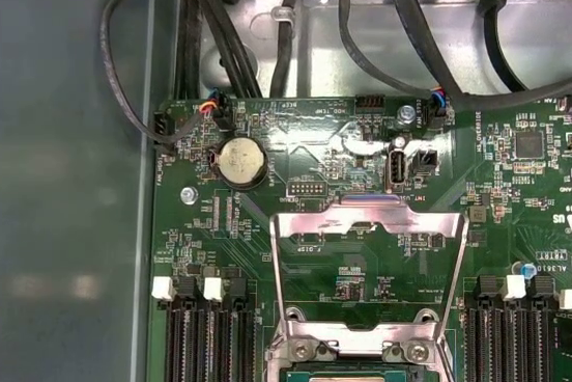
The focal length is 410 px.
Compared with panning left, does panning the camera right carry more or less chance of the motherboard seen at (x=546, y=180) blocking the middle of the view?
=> more
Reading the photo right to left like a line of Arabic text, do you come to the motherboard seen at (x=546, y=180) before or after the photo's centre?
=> before
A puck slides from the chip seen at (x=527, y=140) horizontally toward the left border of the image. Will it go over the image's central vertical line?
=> yes
